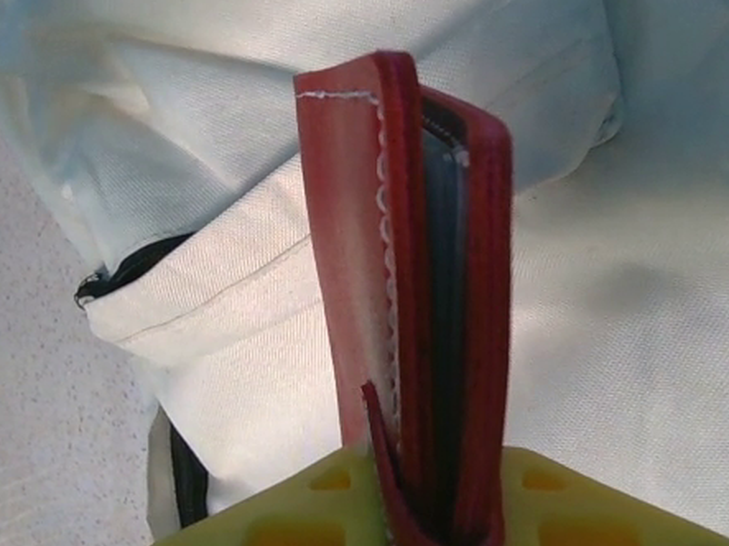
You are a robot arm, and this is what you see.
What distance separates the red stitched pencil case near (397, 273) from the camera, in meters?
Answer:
0.063 m
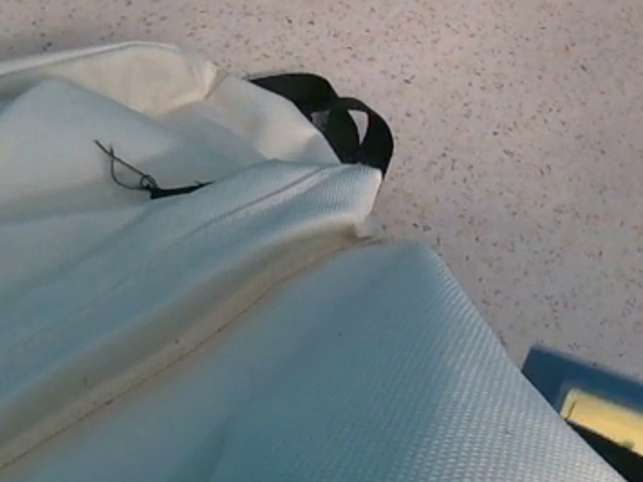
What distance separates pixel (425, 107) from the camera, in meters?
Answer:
0.460 m
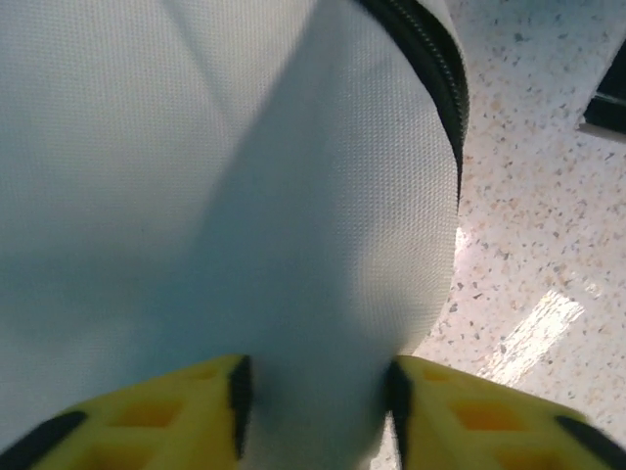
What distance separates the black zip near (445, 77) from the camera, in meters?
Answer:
0.091 m
